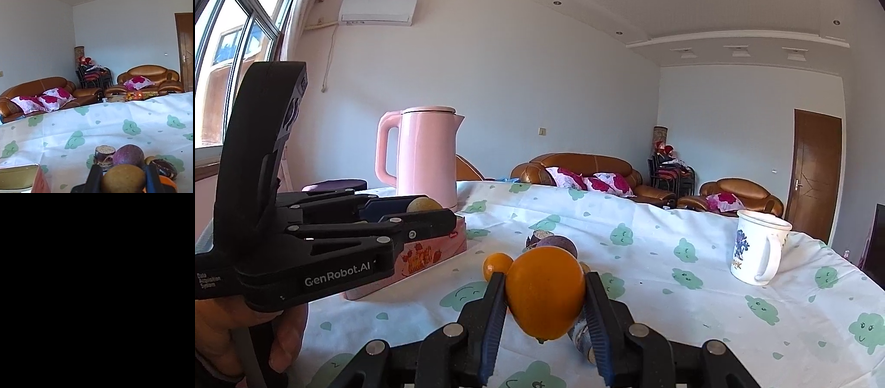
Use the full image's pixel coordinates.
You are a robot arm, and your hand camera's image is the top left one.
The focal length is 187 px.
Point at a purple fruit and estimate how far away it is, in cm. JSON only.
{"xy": [128, 156], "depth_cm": 27.1}
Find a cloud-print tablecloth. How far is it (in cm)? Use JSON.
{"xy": [190, 127], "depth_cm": 45.2}
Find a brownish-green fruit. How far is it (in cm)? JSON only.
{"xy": [123, 184], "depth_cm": 10.0}
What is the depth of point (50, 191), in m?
0.256
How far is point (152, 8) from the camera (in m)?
3.823
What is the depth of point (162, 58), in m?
4.129
